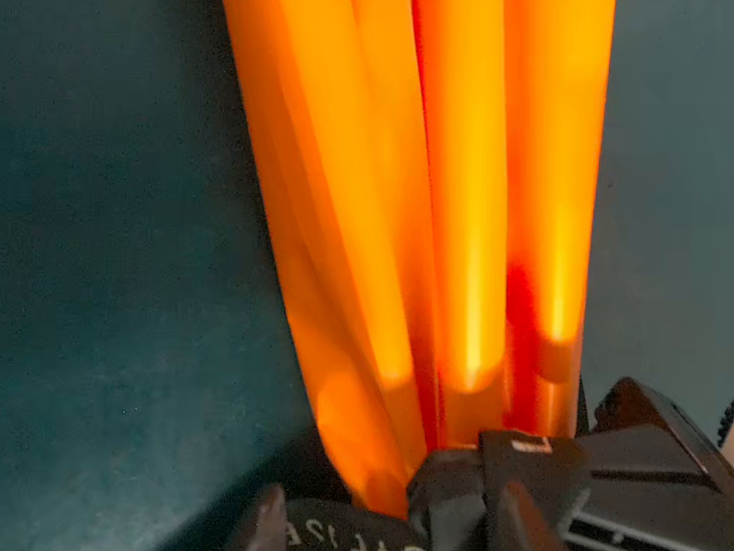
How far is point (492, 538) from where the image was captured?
116 mm

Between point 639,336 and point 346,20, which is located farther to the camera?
point 639,336

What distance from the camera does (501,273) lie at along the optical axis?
0.484 feet

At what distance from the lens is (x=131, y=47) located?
0.170 m

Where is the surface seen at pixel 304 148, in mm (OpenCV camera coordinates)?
(-16, -31, 133)

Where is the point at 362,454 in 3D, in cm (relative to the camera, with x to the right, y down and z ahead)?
(-0.1, 5.2, 16.7)

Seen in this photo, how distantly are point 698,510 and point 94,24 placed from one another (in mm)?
219

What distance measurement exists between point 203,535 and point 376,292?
9.9 centimetres

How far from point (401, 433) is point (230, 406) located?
62mm

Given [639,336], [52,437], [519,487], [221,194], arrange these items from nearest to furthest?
1. [519,487]
2. [52,437]
3. [221,194]
4. [639,336]

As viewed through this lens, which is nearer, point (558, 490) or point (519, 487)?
point (519, 487)

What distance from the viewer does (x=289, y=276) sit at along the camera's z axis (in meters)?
0.173

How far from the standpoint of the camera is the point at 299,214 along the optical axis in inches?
5.66

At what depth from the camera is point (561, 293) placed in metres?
0.156

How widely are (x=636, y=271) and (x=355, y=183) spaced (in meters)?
0.206

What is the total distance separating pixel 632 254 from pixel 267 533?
9.85 inches

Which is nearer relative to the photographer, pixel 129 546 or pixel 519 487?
pixel 519 487

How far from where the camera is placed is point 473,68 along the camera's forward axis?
0.128m

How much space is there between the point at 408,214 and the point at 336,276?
26 mm

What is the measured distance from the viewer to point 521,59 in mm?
140

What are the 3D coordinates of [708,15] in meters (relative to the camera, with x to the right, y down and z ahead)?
(0.228, -0.162, 0.318)

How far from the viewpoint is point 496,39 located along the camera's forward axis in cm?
12.9

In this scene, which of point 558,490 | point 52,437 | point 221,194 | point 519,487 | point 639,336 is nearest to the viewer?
point 519,487
